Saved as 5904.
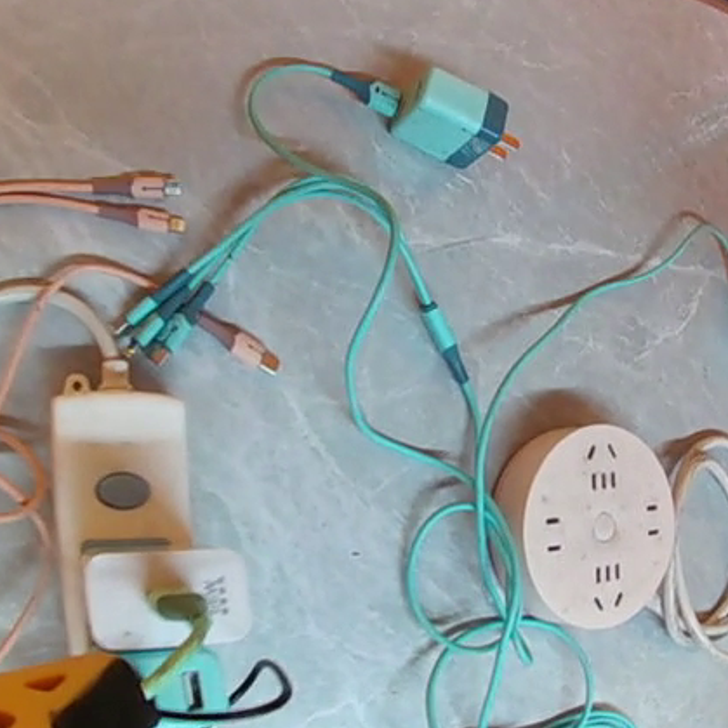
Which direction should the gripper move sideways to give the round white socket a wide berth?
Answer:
left
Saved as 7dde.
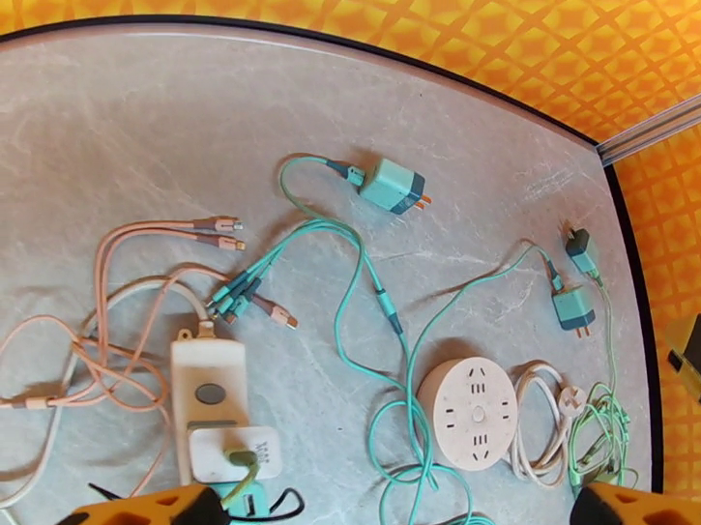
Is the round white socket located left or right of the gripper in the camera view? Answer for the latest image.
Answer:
right
